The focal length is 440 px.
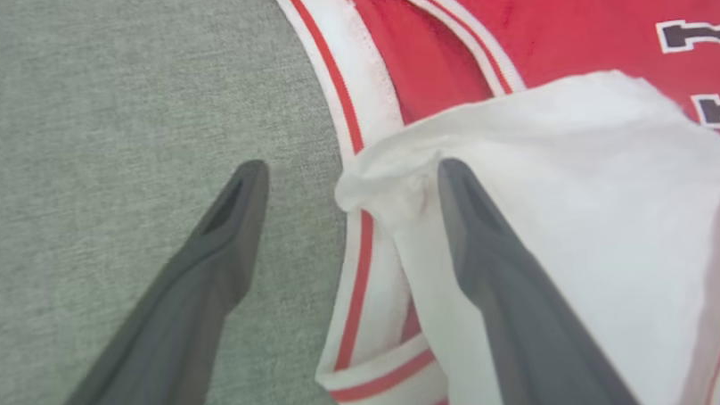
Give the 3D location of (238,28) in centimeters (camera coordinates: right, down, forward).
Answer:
(-4.5, -6.4, 15.4)

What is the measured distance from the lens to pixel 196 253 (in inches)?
3.10

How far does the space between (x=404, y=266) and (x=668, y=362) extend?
0.077m

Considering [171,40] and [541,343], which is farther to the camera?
[171,40]

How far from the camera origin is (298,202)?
0.461 ft

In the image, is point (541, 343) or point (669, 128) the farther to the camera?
point (669, 128)

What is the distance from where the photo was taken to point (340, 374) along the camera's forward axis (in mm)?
130

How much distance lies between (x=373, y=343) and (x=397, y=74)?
88 mm

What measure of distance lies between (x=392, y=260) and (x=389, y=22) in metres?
0.085

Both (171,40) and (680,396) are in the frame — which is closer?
(680,396)

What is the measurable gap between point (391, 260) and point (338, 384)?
3.7 cm

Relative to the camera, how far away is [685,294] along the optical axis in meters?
0.126

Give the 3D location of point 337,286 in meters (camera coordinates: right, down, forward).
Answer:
(-0.007, 0.025, 0.136)

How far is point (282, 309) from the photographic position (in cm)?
13.4

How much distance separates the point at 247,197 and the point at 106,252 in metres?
0.070

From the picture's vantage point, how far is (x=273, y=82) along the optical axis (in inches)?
5.88

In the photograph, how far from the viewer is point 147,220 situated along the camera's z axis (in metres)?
0.137

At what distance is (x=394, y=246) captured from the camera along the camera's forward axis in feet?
0.438

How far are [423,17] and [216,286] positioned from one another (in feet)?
0.401

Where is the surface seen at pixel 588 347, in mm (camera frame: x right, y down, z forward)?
(33, 21, 64)

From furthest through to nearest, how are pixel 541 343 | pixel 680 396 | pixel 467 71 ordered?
pixel 467 71, pixel 680 396, pixel 541 343

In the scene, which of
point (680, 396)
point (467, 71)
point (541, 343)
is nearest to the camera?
point (541, 343)

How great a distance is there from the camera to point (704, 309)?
0.412 ft
